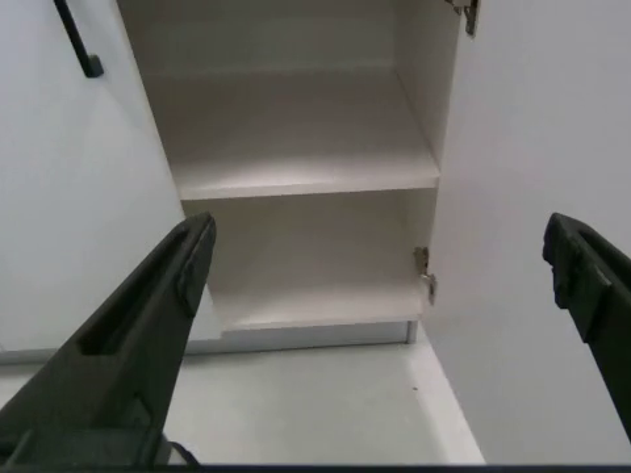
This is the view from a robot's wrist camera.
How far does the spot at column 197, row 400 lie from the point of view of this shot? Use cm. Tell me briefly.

Its depth is about 79.0 centimetres.

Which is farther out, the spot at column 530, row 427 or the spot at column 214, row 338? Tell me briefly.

The spot at column 214, row 338 is the more distant one.

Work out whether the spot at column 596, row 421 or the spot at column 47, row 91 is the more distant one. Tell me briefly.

the spot at column 47, row 91

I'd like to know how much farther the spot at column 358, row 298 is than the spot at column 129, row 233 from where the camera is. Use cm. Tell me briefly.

11.5 centimetres farther.

